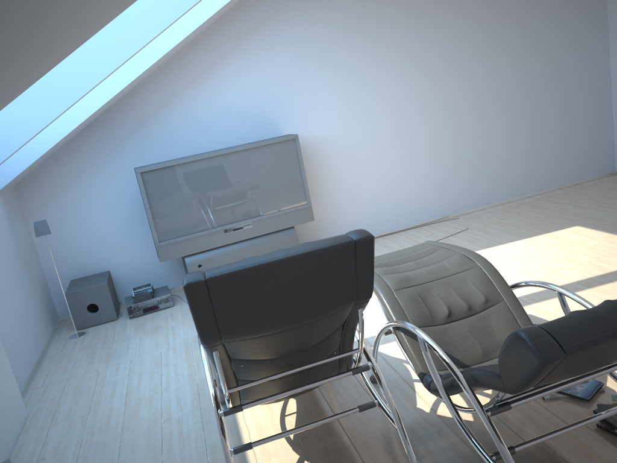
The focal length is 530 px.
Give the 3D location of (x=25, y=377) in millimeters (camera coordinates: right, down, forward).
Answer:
(-2283, 1179, 4312)

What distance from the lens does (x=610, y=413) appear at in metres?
2.22

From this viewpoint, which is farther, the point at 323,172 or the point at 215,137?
the point at 323,172

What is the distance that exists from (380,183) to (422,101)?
3.57 ft

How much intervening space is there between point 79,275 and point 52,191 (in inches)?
36.6

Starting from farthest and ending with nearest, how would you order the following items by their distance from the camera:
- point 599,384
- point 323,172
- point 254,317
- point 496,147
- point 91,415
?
point 496,147 → point 323,172 → point 91,415 → point 599,384 → point 254,317

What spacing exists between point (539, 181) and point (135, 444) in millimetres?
5885

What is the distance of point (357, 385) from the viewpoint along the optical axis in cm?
337

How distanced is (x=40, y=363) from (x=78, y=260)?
1.29 m

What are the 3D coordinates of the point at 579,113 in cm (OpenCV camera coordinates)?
(354, -154, 697)

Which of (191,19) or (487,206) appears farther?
(487,206)

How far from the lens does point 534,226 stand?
19.0 feet

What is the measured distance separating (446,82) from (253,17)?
240 cm

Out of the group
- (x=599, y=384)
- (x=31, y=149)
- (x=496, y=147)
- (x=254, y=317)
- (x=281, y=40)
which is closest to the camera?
(x=254, y=317)

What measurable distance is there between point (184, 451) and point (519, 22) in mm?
6095

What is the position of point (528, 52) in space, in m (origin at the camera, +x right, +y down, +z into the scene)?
(2.72, -2.22, 6.61)

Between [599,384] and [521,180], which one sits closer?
[599,384]

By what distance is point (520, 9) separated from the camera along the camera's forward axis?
6484 millimetres

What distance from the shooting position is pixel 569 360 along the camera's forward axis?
5.49 feet

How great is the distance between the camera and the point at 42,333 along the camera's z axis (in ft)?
16.5

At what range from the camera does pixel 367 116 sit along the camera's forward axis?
6217mm

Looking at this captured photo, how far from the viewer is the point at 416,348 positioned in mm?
2736

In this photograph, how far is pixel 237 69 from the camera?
18.8 ft
